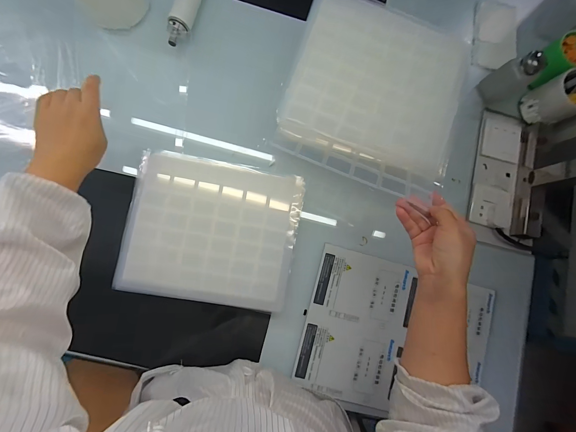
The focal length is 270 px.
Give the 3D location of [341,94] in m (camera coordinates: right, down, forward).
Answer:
(0.088, -0.201, 0.446)

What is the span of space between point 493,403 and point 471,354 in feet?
0.879

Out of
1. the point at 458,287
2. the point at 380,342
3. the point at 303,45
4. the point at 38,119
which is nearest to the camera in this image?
the point at 458,287

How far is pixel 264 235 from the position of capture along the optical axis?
47.7 centimetres

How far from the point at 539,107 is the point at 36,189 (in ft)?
2.963

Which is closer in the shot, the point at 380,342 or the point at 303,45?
the point at 303,45

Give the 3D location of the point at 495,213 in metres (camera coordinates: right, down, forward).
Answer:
(0.445, -0.004, 0.577)

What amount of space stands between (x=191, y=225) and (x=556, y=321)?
36.46 inches

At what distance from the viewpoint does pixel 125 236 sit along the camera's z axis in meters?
0.456

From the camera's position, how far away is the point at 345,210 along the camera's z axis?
70.7cm

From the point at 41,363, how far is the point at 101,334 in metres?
0.625

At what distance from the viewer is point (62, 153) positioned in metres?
0.350

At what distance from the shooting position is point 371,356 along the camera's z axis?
51.4cm

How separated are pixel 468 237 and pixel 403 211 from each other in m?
0.083

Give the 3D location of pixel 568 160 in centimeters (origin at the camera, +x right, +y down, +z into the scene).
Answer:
(55.8, -11.1, 53.4)

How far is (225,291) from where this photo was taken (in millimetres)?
456

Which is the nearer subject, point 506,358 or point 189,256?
point 189,256

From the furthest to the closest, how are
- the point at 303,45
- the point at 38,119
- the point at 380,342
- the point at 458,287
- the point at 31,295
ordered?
1. the point at 380,342
2. the point at 303,45
3. the point at 38,119
4. the point at 458,287
5. the point at 31,295

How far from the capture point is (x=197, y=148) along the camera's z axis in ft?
1.737

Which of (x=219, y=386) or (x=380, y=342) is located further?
(x=380, y=342)

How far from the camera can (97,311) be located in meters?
0.732

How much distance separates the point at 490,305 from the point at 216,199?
22.62 inches

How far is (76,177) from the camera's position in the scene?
365 millimetres
